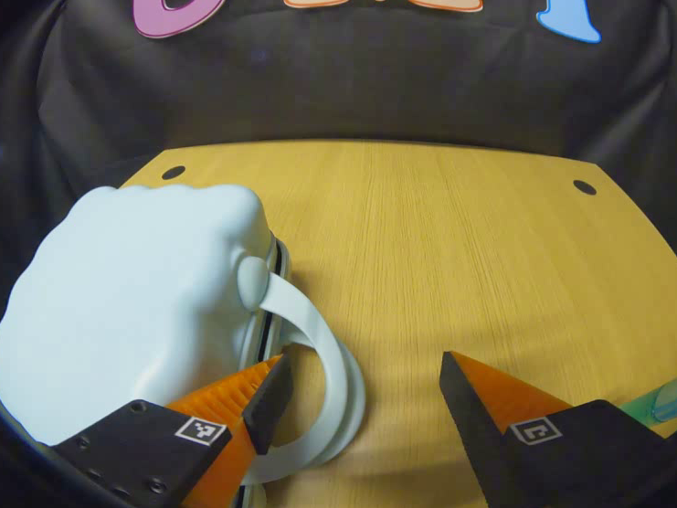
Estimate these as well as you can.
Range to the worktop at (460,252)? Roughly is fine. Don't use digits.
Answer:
Thirty-three centimetres
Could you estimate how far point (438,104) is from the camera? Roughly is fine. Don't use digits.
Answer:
Forty-seven centimetres
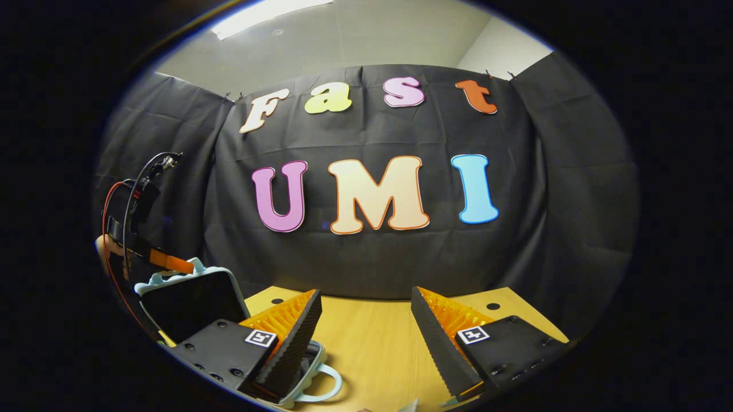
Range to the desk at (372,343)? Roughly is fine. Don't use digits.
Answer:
Forty-one centimetres
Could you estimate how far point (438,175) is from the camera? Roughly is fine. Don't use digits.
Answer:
Sixty-eight centimetres
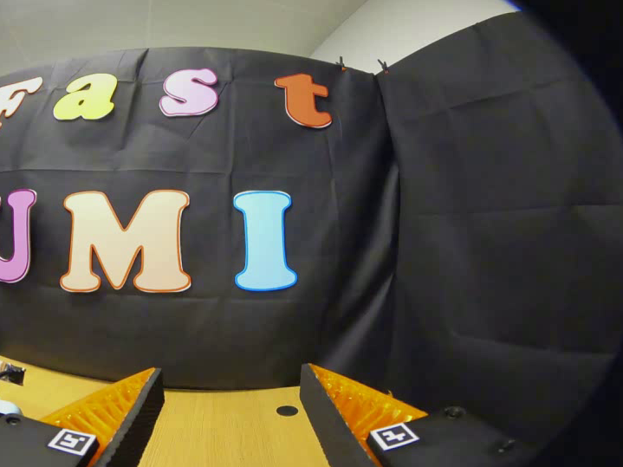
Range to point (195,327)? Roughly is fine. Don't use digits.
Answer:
Sixty-six centimetres
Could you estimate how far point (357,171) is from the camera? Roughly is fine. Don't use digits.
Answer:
Ninety-two centimetres
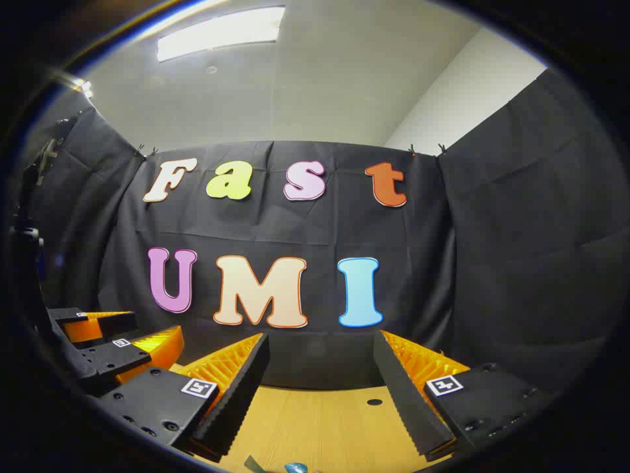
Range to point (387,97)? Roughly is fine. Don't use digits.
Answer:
One hundred seventy-six centimetres
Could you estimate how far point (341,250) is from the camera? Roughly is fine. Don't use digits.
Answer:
Eighty-seven centimetres
